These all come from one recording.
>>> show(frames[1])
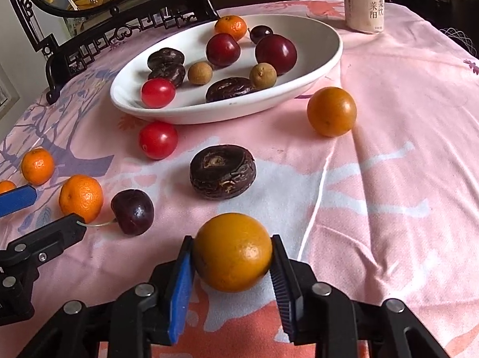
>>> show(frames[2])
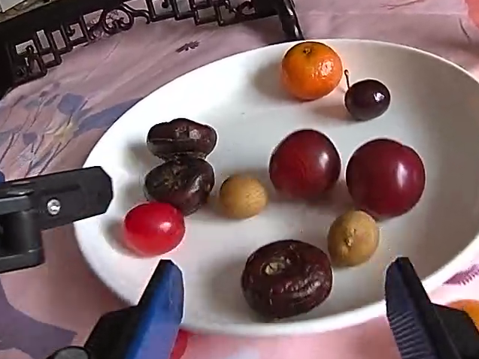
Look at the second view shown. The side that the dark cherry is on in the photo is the right.
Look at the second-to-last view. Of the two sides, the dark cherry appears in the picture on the left.
